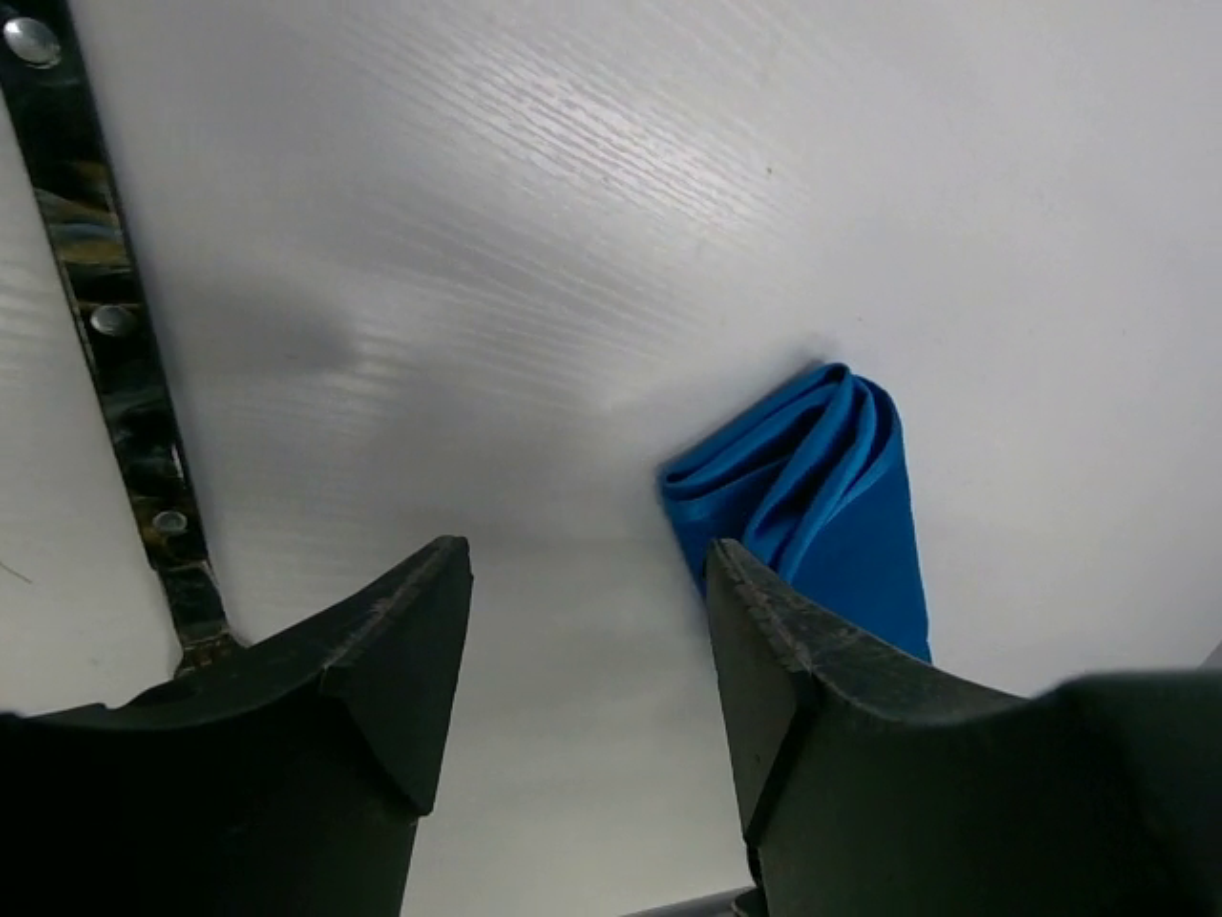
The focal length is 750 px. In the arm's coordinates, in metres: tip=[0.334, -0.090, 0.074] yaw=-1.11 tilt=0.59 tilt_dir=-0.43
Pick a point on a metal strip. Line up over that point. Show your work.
Metal strip: pixel (44, 81)
Spot straight below the gripper: (481, 420)
Offset right in the image ≈ -0.070 m
Offset up in the image ≈ 0.083 m
Image right, in the arm's axes = (cos(yaw), sin(yaw)) = (cos(-1.11), sin(-1.11)) = (0.445, -0.896)
Image up, in the arm's axes = (-sin(yaw), cos(yaw)) = (0.896, 0.445)
Move = offset right × image right + offset up × image up = -0.070 × (0.445, -0.896) + 0.083 × (0.896, 0.445) = (0.043, 0.100) m
Target = tip + move = (0.334, -0.090) + (0.043, 0.100) = (0.377, 0.010) m
Length of the move = √(0.043² + 0.100²) = 0.109 m
Lined up already (within 0.02 m)? 0.109 ≥ 0.02, so no
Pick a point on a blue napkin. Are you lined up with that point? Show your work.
Blue napkin: pixel (804, 478)
Spot straight below the gripper: (481, 420)
Offset right in the image ≈ 0.098 m
Offset up in the image ≈ -0.035 m
Image right, in the arm's axes = (cos(yaw), sin(yaw)) = (cos(-1.11), sin(-1.11)) = (0.445, -0.896)
Image up, in the arm's axes = (-sin(yaw), cos(yaw)) = (0.896, 0.445)
Move = offset right × image right + offset up × image up = 0.098 × (0.445, -0.896) + (-0.035) × (0.896, 0.445) = (0.012, -0.103) m
Target = tip + move = (0.334, -0.090) + (0.012, -0.103) = (0.346, -0.193) m
Length of the move = √(0.012² + (-0.103)²) = 0.104 m
Lined up (within 0.02 m)? 0.104 ≥ 0.02, so no
